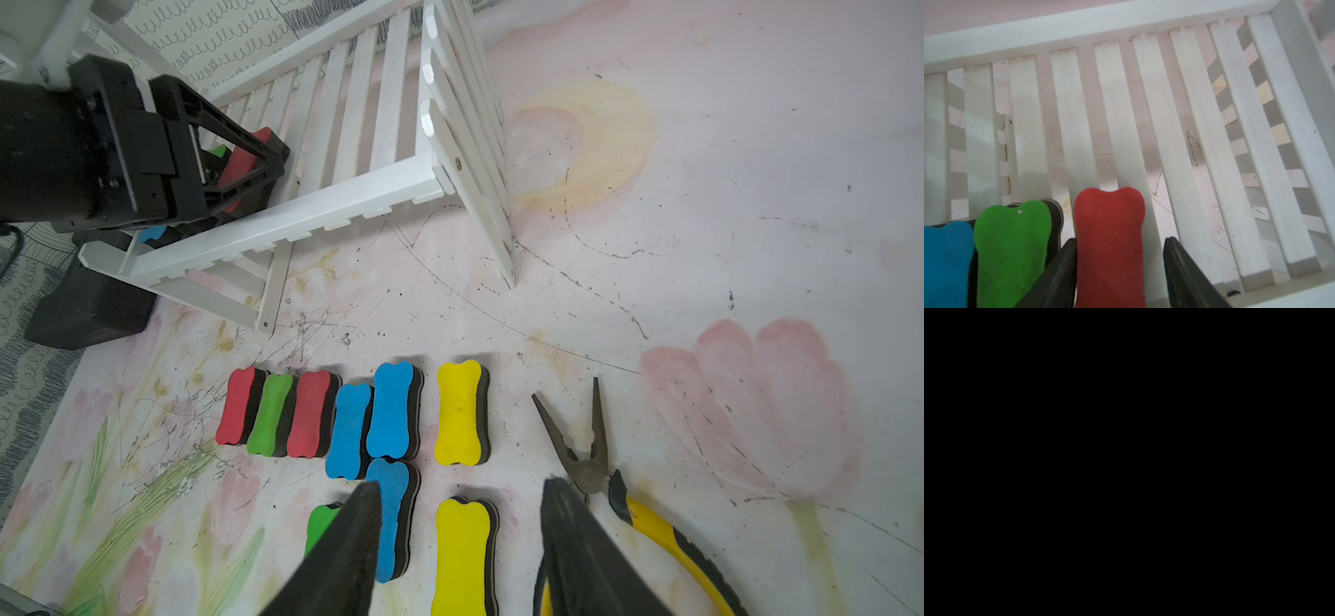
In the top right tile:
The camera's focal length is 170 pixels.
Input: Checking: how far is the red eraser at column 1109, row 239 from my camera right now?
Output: 86 millimeters.
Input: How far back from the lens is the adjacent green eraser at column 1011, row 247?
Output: 82 millimeters.
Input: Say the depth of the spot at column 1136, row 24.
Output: 122 millimeters.
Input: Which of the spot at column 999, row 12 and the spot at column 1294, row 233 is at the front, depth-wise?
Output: The spot at column 1294, row 233.
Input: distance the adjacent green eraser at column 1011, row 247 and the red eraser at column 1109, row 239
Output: 48 millimeters.
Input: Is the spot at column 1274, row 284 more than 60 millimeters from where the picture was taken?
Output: Yes.
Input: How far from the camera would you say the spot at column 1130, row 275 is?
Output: 84 millimeters.
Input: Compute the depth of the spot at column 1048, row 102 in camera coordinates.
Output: 121 millimeters.
